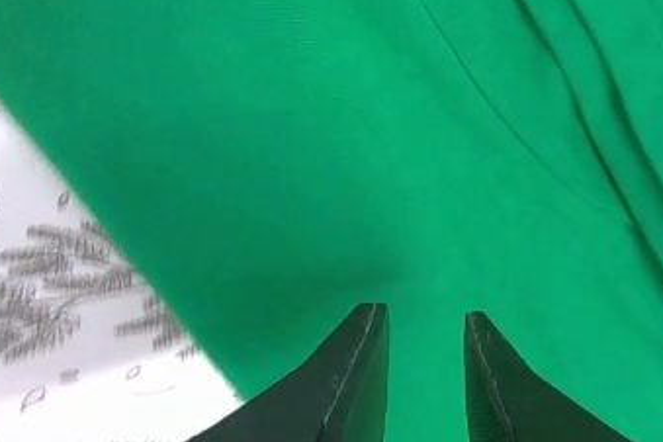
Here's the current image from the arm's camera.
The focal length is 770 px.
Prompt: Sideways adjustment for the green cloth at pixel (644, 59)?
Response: 4.9 cm right.

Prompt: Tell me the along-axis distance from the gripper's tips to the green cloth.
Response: 5.7 cm.

